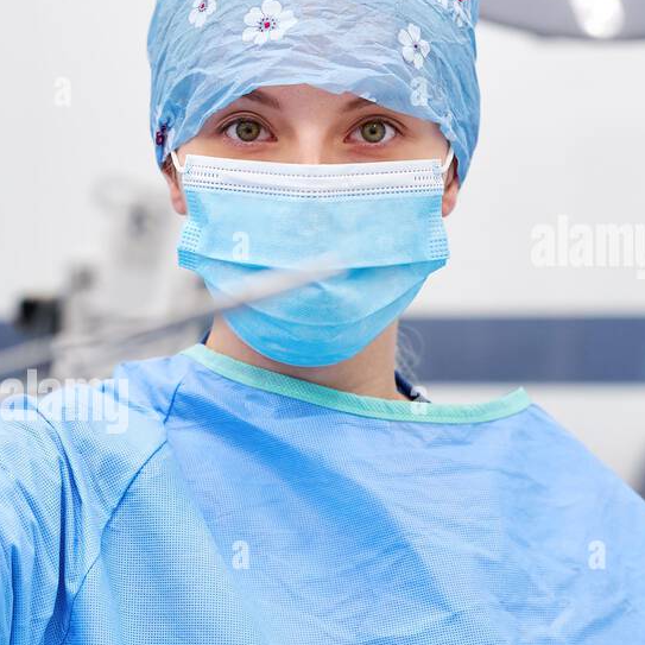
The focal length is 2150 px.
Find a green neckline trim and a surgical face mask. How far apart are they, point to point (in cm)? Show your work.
Green neckline trim: at (359, 399), depth ≈ 108.4 cm
Surgical face mask: at (315, 234), depth ≈ 103.1 cm
Difference in the image plane ≈ 8.3 cm
Depth difference = 108.4 − 103.1 = 5.3 cm
Total distance = √(difference in the image plane² + depth difference²) = √(8.3² + 5.3²) = 9.8 cm
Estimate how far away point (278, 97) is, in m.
1.025
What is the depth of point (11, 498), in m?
0.966
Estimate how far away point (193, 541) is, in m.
1.016
